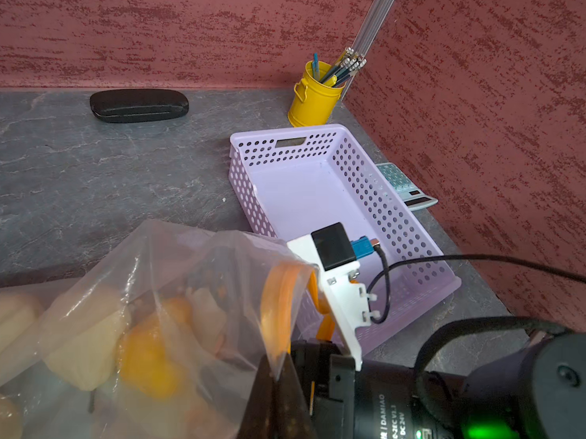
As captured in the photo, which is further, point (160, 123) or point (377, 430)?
point (160, 123)

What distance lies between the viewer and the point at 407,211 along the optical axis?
1.536 ft

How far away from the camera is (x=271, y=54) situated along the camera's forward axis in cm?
63.1

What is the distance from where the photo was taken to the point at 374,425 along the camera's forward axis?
150 mm

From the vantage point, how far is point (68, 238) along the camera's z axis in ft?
1.060

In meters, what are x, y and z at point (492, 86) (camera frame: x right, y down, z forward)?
(0.392, -0.247, 0.550)

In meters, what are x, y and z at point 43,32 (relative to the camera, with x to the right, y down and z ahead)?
(-0.401, -0.282, 0.395)

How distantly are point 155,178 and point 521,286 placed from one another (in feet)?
2.434

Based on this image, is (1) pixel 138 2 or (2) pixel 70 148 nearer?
(2) pixel 70 148

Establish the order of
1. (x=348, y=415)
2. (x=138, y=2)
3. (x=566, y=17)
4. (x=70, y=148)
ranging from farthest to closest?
(x=566, y=17)
(x=138, y=2)
(x=70, y=148)
(x=348, y=415)

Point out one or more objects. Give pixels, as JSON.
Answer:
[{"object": "zip-top bag", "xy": [186, 268]}]

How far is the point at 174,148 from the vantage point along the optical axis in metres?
0.462

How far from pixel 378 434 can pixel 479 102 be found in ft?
2.093

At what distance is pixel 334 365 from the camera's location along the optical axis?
15.4cm

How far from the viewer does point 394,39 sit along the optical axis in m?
0.686

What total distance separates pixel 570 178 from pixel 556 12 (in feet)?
0.849

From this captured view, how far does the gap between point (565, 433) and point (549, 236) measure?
0.582 metres

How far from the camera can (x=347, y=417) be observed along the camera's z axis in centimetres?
14.8
